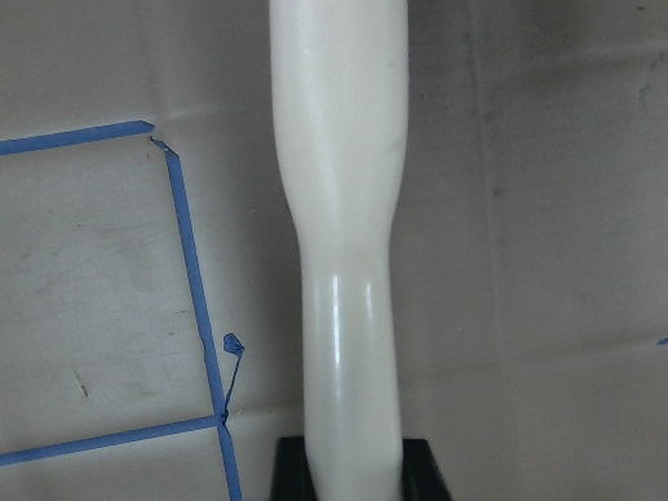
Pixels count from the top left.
point <167, 47> further than 30 cm from cam

Yep.

What's the range from the camera to point <9, 443>? Round it.

~46 cm.

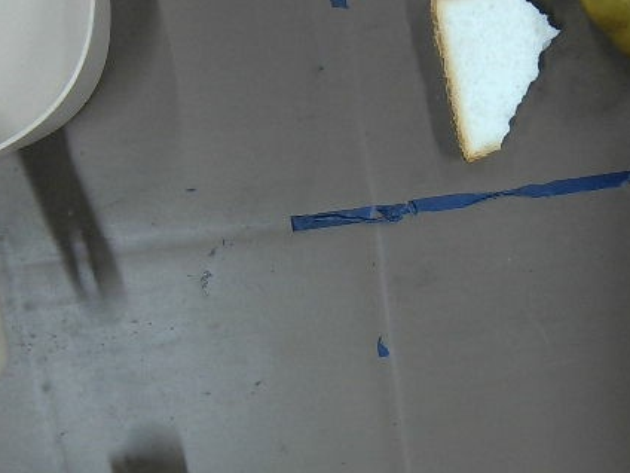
point <611, 363> further than 20 cm from cam

Yep.

What's the range from the camera to point <118, 58>? Round it.

~47 cm.

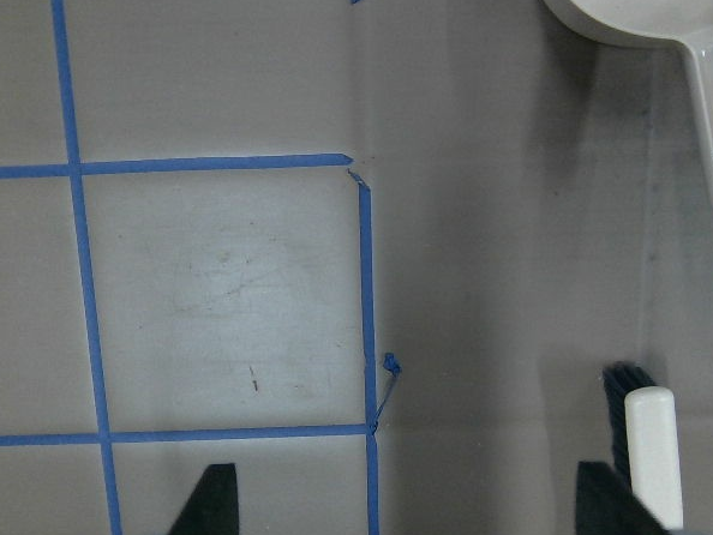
point <37, 409> further than 90 cm from cam

Nope.

What's the range from the camera to point <292, 55>? Round it.

~44 cm.

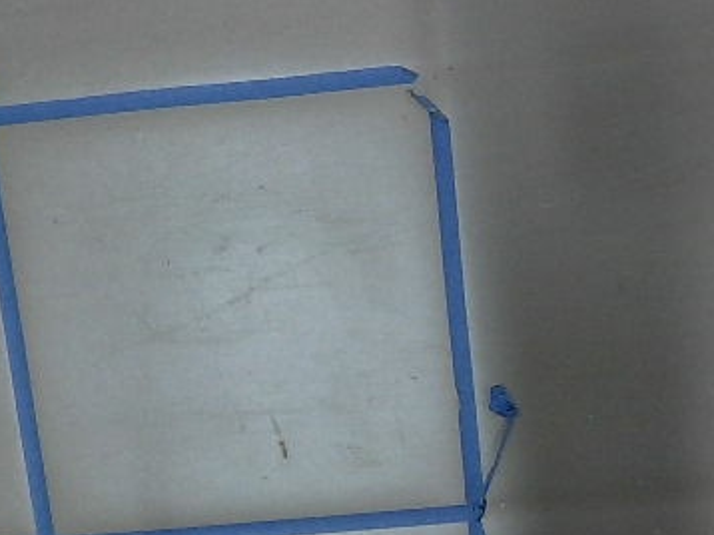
point <439, 348> further than 62 cm from cam

Nope.

What's the range from the camera to point <140, 218>? Round it.

~49 cm.

